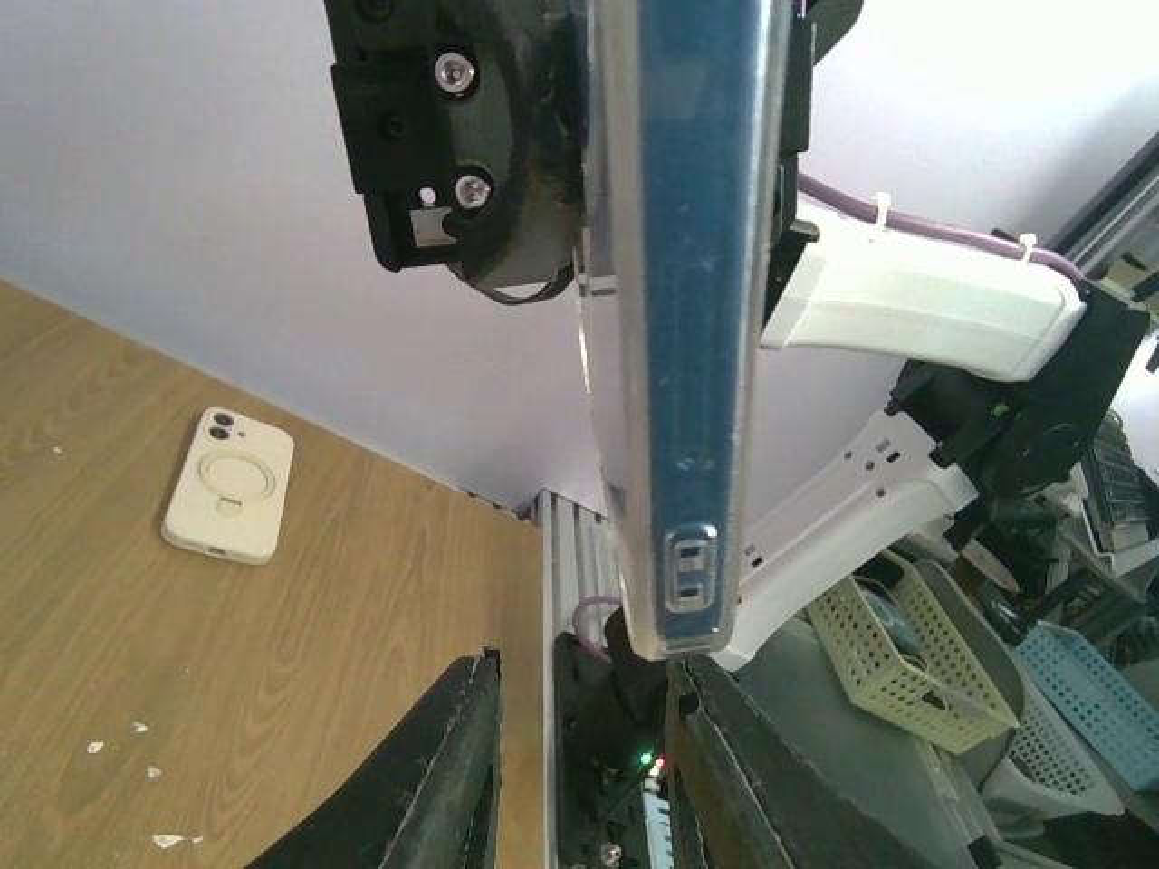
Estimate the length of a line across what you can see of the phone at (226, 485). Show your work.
Actual span ≈ 7.5 cm
Opposite edges: (182, 471), (283, 504)
Span in pixels = √((283 - 182)² + (504 - 471)²) = 106 px
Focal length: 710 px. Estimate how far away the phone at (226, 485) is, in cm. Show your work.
Distance = focal length · actual span / span in pixels = 710 · 7.5 / 106 = 50.2 cm
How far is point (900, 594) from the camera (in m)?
1.03
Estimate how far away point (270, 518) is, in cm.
53.2
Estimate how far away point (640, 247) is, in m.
0.05
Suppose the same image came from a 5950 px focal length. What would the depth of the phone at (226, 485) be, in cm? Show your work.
Distance = focal length · actual span / span in pixels = 5950 · 7.5 / 106 = 421.0 cm
